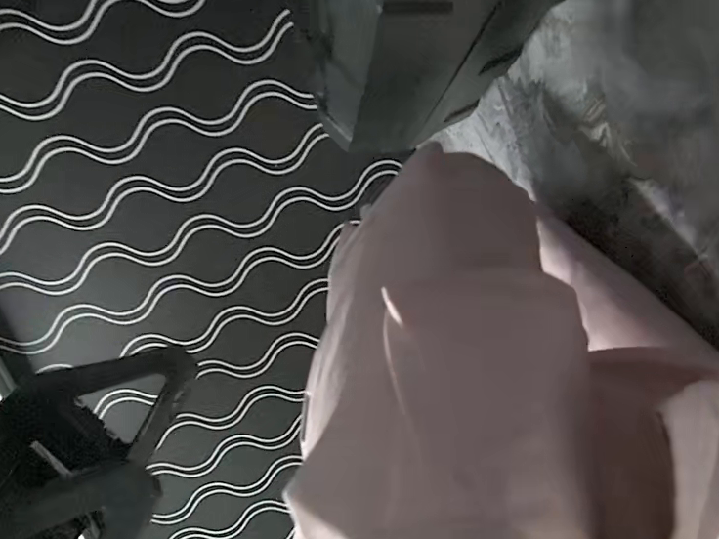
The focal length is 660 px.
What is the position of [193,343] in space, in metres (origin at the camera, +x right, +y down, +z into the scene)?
(-0.146, 0.065, 0.601)

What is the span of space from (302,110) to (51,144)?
18.9cm

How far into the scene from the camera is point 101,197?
550 mm

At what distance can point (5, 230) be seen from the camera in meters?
0.55

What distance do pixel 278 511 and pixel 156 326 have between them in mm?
229

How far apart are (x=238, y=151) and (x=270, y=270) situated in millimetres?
98

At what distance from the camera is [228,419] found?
2.085ft

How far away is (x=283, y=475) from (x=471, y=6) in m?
0.57

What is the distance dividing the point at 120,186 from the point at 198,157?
0.06 metres

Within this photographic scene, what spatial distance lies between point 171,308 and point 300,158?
0.17m

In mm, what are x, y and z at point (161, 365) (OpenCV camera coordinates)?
(-89, 43, 306)

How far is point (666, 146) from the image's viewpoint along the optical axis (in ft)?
0.59

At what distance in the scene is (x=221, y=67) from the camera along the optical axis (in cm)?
53.5

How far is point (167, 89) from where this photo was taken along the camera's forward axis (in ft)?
1.75

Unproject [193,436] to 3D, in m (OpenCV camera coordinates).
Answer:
(-0.157, 0.153, 0.635)

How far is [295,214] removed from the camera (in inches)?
22.84

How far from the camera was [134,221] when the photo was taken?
1.837ft

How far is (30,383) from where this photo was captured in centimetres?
30.5
